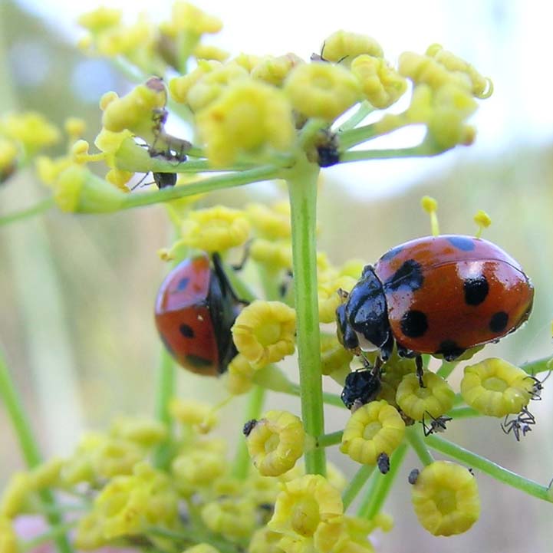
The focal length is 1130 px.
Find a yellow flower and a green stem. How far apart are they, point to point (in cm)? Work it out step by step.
Yellow flower: at (245, 121), depth ≈ 3.3 cm
Green stem: at (307, 307), depth ≈ 3.8 cm
Offset across the image ≈ 0.6 cm
Depth offset = 3.8 − 3.3 = 0.5 cm
Total distance = √(offset across the image² + depth offset²) = √(0.6² + 0.5²) = 0.8 cm
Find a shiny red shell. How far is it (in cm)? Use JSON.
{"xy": [452, 293], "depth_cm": 4.3}
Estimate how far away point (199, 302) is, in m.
0.048
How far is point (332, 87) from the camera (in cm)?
3.5
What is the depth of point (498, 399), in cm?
3.9
